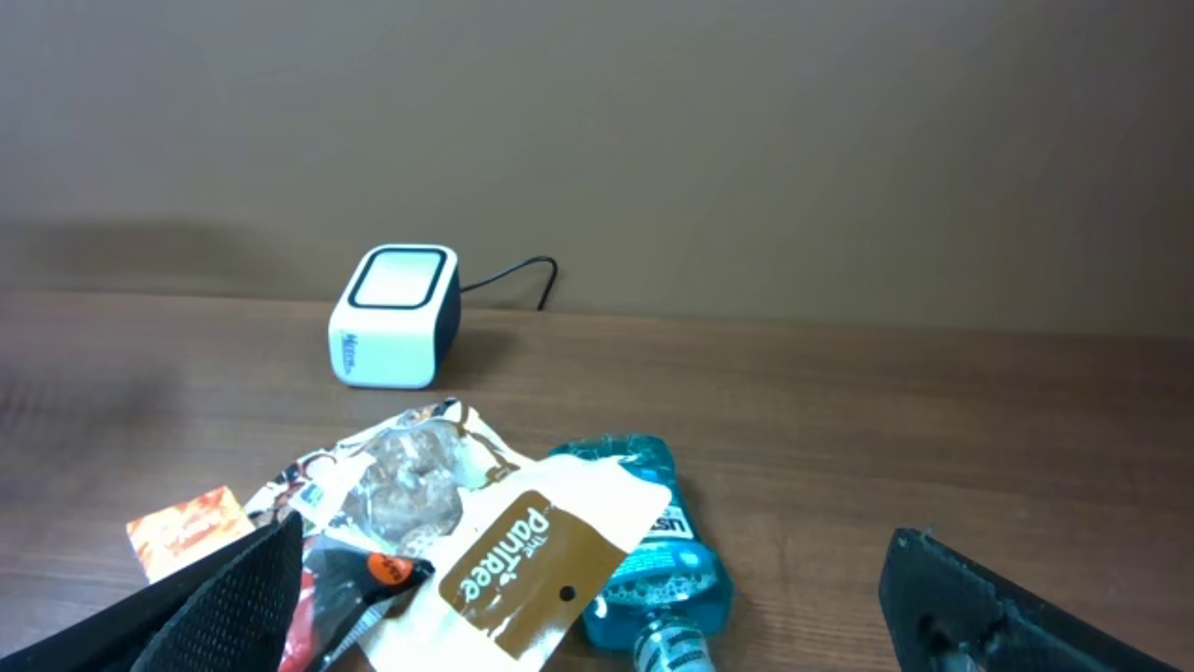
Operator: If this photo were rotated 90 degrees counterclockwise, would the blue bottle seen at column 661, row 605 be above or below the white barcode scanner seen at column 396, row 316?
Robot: Above.
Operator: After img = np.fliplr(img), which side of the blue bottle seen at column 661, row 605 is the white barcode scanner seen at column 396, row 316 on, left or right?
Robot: Right.
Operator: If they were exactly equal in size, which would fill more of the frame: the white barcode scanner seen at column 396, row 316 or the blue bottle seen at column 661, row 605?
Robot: The blue bottle.
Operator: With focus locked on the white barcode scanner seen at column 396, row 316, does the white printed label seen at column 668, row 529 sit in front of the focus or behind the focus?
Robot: In front of the focus.
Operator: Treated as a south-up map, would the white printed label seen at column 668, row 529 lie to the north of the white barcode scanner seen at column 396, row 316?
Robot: Yes.
